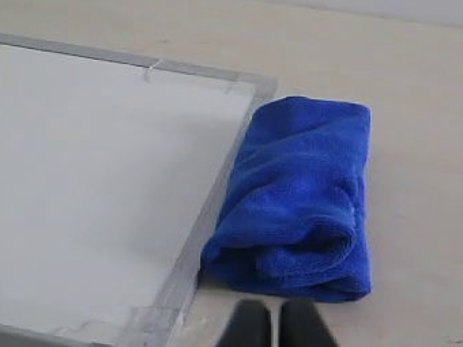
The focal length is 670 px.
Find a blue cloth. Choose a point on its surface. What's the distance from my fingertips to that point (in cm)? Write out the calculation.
Where the fingertips would meet: at (281, 345), depth ≈ 12.0 cm
Blue cloth: at (300, 195), depth ≈ 37.2 cm
Ahead = object depth − fingertip depth = 37.2 − 12.0 = 25.2 cm
Right of the fingertips ≈ 1.0 cm
Down from the fingertips ≈ -1.6 cm
Straight-line distance = √(ahead² + right² + down²) = √(25.2² + 1.0² + (-1.6)²) = 25.3 cm
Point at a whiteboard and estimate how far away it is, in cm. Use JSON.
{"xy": [0, 168], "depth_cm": 42.3}
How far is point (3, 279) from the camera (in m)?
0.349
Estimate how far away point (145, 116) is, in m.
0.481
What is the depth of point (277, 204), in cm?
36.2
